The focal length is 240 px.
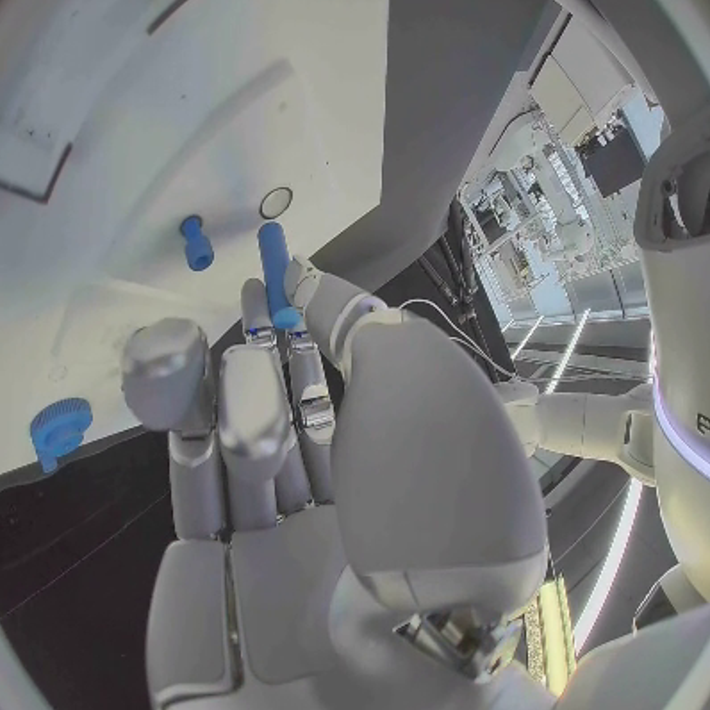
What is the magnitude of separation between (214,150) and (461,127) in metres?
0.22

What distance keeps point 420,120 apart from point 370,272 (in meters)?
0.29

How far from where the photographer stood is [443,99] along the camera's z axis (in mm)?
134

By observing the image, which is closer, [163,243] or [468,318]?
[163,243]

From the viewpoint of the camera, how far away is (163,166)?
6.6cm

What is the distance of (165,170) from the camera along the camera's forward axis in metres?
0.07

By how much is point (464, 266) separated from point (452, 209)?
0.13 m

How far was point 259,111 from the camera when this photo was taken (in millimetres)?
78

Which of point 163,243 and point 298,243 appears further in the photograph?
point 298,243

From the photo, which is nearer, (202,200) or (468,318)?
(202,200)

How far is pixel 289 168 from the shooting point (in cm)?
11.9

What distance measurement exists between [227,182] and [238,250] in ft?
0.17

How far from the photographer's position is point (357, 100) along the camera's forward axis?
0.10 m

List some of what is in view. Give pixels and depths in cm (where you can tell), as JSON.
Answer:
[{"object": "blue pin", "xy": [272, 273]}, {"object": "short blue peg", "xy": [197, 245], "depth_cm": 9.4}]

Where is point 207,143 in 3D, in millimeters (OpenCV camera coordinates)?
(-60, -70, 73)

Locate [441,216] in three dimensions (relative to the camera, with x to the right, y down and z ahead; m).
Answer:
(0.164, -0.210, 0.410)

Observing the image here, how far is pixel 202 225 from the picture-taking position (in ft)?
0.34

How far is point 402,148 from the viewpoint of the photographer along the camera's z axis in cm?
16.8
